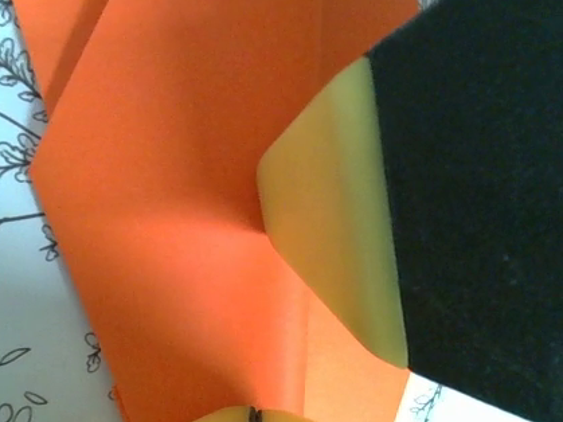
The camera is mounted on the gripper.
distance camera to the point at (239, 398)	9.7 cm
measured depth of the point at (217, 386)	9.5 cm
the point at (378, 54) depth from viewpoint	5.6 cm
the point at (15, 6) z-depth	7.9 cm
